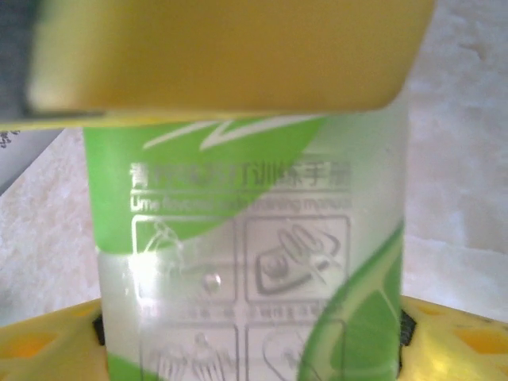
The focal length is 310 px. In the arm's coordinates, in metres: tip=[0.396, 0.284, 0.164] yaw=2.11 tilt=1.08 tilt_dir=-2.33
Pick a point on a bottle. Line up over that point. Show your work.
Bottle: pixel (246, 262)
Going straight down, the gripper lands at: (256, 311)
Error right in the picture ≈ 0.015 m (measured parallel to the ground, though from here the point appears left of the landing spot)
Error up in the picture ≈ 0.003 m
Picture right, in the arm's axes = (cos(yaw), sin(yaw)) = (cos(2.11), sin(2.11)) = (-0.513, 0.858)
Picture up, in the arm's axes = (-sin(yaw), cos(yaw)) = (-0.858, -0.513)
Move = error right * picture right + error up * picture up = 0.015 * (-0.513, 0.858) + 0.003 * (-0.858, -0.513) = (-0.010, 0.011) m
Target = tip + move = (0.396, 0.284) + (-0.010, 0.011) = (0.386, 0.295) m
Distance to move = sqrt((-0.010)^2 + 0.011^2) = 0.015 m
Lined up before the move (within 0.02 m)? 0.015 < 0.02, so yes
